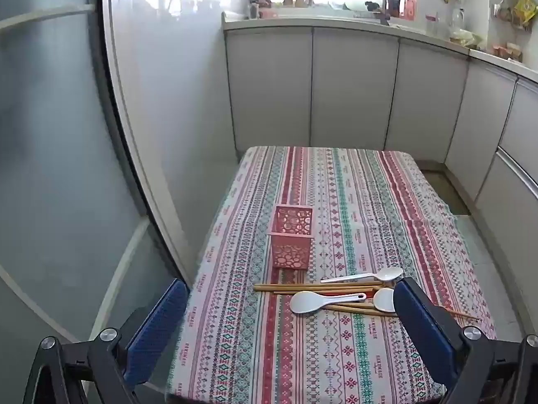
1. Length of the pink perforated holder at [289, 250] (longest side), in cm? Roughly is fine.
About 12 cm
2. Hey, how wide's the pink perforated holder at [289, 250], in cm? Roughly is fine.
About 7 cm
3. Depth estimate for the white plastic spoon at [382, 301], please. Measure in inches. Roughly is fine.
About 16 in
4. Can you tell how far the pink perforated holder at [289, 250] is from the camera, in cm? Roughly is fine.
About 45 cm
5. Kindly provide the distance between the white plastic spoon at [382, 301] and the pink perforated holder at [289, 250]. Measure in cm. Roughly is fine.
About 20 cm
